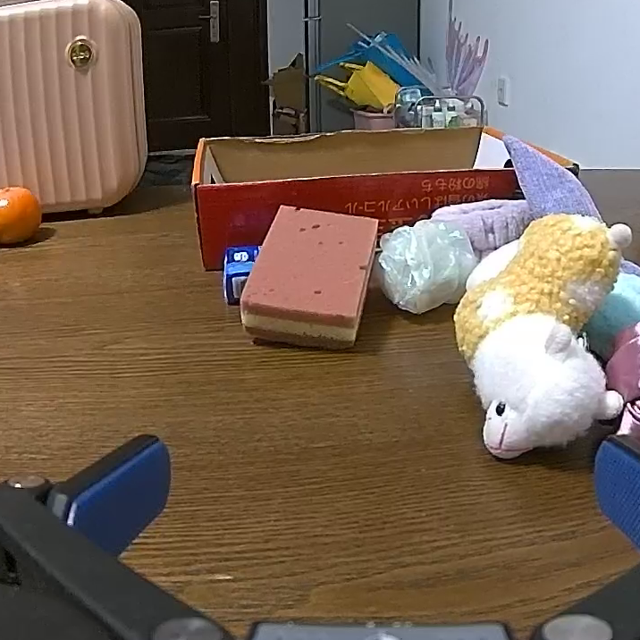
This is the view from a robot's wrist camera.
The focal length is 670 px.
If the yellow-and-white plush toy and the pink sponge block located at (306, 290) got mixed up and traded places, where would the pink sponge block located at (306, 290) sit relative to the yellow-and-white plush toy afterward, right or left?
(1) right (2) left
1
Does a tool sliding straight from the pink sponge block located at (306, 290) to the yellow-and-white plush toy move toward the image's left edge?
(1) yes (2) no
2
